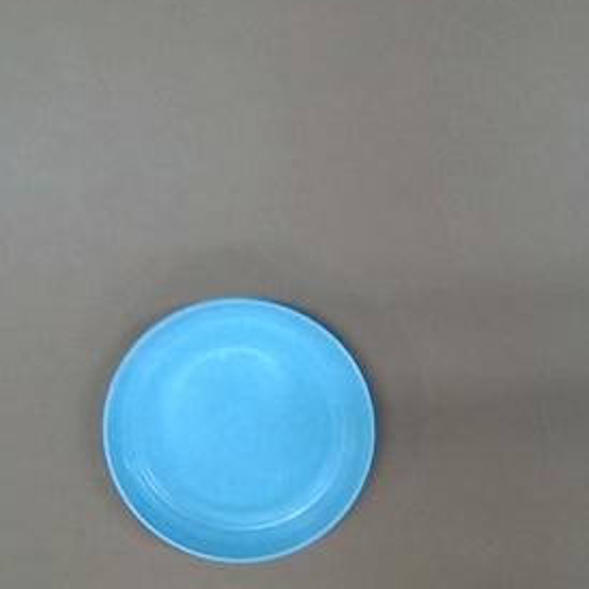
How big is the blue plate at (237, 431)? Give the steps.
Actual size ≈ 19.8 cm
Edges: (104, 429), (372, 429)
Size in pixels = 372 - 104 = 268 px
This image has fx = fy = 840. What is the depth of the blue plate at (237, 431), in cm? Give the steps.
Depth = focal length · actual size / size in pixels = 840 · 19.8 / 268 = 62.1 cm
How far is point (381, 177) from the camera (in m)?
0.61
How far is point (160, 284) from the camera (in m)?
0.62
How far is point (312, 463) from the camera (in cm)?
63.8
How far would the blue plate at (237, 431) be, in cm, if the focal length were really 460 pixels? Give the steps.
Depth = focal length · actual size / size in pixels = 460 · 19.8 / 268 = 34.0 cm
